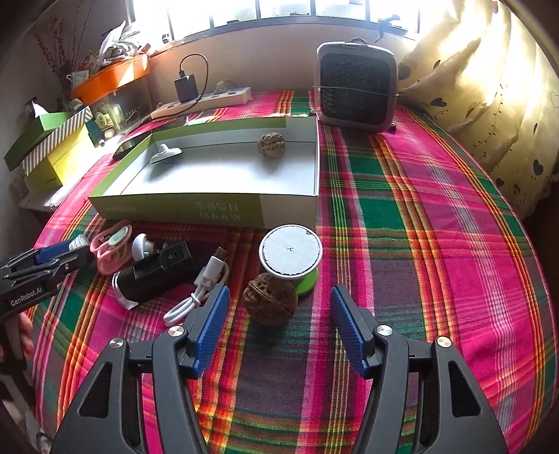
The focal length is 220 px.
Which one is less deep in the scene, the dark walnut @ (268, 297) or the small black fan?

The dark walnut.

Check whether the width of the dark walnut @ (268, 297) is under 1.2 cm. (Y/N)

N.

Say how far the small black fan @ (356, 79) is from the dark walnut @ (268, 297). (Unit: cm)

~27.5 cm.

